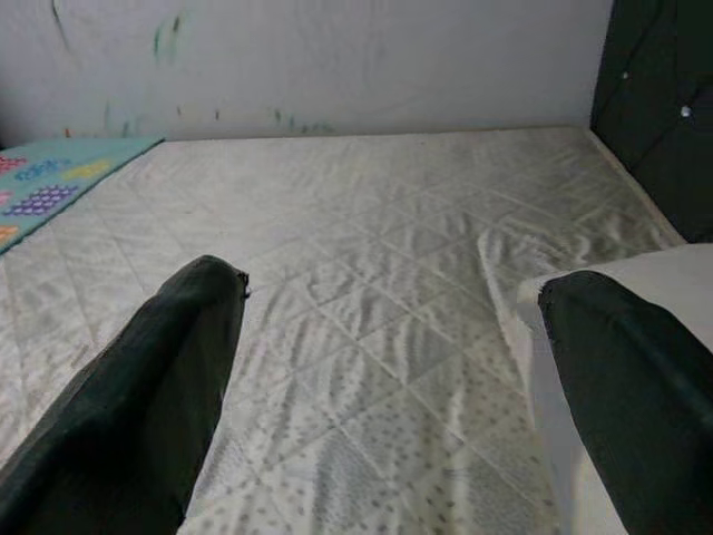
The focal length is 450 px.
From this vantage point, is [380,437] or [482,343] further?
[482,343]

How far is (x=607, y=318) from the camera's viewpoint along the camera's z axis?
77 mm

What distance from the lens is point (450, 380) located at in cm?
55.6

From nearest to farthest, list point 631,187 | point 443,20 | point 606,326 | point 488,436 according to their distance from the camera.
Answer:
point 606,326 < point 488,436 < point 631,187 < point 443,20

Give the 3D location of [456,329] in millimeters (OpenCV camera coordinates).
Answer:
(133, 92, 627)

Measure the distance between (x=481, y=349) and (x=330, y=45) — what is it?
92.6cm

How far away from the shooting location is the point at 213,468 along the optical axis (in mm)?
484

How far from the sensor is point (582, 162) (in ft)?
3.231

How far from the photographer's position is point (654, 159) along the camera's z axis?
0.830 metres

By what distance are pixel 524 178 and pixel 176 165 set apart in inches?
34.28

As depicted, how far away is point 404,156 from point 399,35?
1.030 feet

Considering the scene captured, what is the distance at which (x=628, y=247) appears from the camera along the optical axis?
0.738 metres

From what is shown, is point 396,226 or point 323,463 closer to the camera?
point 323,463

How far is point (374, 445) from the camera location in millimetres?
493

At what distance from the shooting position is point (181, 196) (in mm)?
1035

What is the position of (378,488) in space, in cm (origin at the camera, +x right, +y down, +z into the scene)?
(1.8, 22.8, 45.5)

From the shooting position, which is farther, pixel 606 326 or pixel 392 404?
pixel 392 404

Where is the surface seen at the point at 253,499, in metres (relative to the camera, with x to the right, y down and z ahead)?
(-0.108, 0.238, 0.453)

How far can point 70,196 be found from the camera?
43.06 inches

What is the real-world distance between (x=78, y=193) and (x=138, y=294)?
20.76 inches

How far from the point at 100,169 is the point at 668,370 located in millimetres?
1389

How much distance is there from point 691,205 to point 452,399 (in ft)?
1.707

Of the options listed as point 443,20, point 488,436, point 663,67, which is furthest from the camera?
point 443,20
